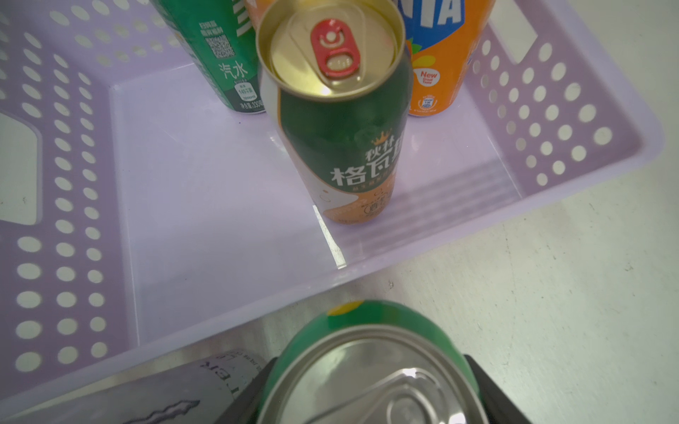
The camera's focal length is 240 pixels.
| lateral and vertical gripper move to the green-and-gold can at <341, 147> (centimetres) | left: 0.7 / up: 7.2 |
| the green-and-gold can at <341, 147> forward distance from tips along the gripper's axis (centimetres) | 3.7 |
